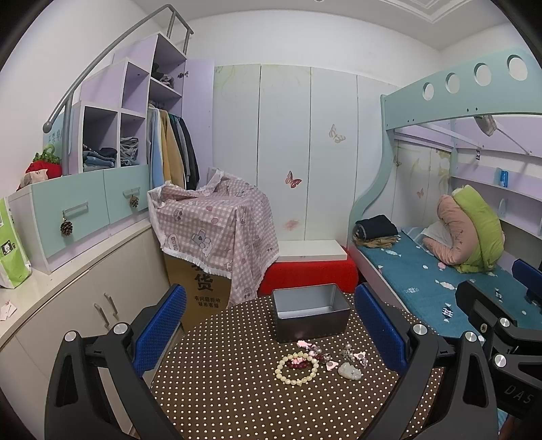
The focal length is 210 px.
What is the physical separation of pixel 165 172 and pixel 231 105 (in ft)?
2.639

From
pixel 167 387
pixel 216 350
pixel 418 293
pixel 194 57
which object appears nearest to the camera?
pixel 167 387

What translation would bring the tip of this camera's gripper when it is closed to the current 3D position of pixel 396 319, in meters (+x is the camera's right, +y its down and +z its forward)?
(0.054, 0.005, -0.058)

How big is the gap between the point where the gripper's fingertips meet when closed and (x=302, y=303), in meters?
0.352

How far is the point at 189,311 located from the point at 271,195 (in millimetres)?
1047

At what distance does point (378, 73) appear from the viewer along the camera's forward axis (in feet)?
4.276

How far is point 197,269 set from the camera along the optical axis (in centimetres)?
102.0

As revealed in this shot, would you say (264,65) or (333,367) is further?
(264,65)

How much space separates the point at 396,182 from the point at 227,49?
6.143 ft

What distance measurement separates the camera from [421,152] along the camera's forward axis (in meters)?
1.487

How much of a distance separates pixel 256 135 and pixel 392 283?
4.560 feet

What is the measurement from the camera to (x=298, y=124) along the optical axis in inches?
58.34

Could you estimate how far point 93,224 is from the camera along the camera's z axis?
609 mm

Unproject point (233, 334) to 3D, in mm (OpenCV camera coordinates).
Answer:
(-79, 219, 382)

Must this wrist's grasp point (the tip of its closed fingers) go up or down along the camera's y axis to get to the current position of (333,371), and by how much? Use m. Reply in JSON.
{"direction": "down", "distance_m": 0.213}

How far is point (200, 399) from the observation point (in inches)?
8.90

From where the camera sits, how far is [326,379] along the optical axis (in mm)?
270

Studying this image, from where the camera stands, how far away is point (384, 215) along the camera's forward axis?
167.4 cm

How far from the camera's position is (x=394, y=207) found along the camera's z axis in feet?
5.419

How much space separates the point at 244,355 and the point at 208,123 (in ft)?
5.108

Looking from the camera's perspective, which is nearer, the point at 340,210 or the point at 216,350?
the point at 216,350

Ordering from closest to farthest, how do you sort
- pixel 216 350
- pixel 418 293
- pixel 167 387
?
pixel 167 387, pixel 216 350, pixel 418 293

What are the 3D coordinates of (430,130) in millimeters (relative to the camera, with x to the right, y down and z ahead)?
(1476, -899, 1384)

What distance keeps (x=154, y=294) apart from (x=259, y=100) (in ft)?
4.956

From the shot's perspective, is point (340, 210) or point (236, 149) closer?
point (236, 149)

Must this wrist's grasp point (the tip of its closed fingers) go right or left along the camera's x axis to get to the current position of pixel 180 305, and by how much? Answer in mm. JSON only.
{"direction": "left", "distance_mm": 49}

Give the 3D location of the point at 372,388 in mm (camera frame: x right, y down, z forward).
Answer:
(163, 264, 236)
